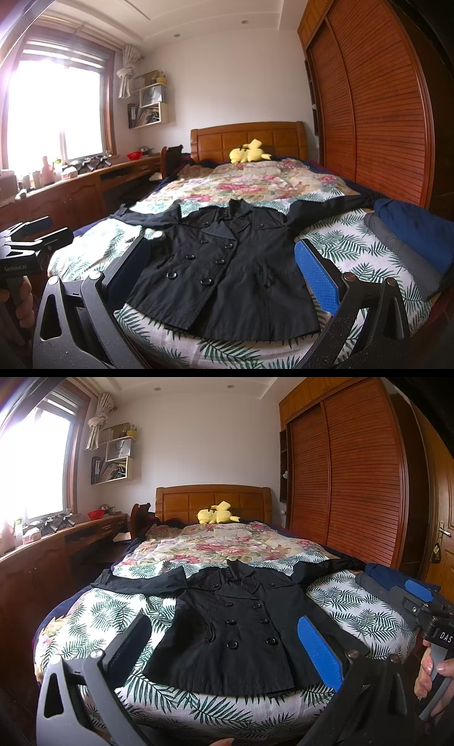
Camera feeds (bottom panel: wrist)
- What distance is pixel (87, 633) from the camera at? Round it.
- Its depth is about 36 centimeters.
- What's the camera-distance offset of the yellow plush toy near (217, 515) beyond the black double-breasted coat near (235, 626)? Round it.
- The yellow plush toy near (217, 515) is 149 centimeters farther back.
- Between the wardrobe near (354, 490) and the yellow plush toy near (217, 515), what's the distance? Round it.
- Around 145 centimeters.
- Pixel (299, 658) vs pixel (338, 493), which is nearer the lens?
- Pixel (299, 658) is nearer the lens.
